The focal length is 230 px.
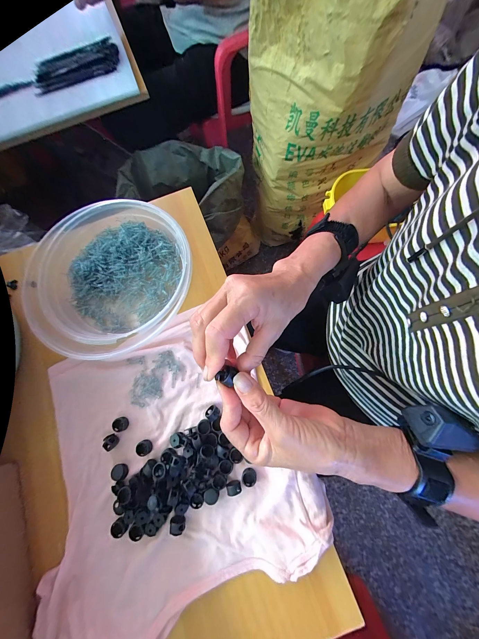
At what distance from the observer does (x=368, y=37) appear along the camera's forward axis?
355 millimetres

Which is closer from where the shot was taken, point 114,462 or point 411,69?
point 114,462

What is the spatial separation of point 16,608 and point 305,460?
1.093ft

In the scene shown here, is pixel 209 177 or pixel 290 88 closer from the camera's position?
pixel 290 88

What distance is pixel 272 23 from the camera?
411mm

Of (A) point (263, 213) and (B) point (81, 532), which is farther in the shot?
(A) point (263, 213)

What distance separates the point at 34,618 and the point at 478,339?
50.0 cm

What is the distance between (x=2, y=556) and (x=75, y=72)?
83.4 centimetres

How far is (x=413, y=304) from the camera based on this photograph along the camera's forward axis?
23.2 centimetres

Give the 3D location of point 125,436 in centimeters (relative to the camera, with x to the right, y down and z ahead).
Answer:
(-14.5, 14.8, 29.0)

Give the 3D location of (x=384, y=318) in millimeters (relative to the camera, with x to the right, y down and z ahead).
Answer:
(172, -1, 270)

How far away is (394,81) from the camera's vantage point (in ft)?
1.447

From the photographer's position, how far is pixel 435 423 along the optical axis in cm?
19.4

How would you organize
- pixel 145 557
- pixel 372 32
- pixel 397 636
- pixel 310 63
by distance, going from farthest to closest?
pixel 397 636
pixel 310 63
pixel 372 32
pixel 145 557

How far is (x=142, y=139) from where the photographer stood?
634 mm

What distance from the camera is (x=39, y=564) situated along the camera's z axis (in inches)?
10.16

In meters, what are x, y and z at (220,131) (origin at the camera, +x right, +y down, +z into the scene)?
(-0.064, -0.626, 0.764)

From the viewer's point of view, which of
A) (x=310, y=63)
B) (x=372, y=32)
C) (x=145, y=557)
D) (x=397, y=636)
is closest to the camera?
(x=145, y=557)

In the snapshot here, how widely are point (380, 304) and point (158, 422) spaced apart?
1.006 feet

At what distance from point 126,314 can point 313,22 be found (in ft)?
1.846

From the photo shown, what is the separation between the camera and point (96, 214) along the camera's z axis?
0.334m

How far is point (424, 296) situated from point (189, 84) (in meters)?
0.861

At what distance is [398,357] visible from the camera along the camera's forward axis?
0.841ft
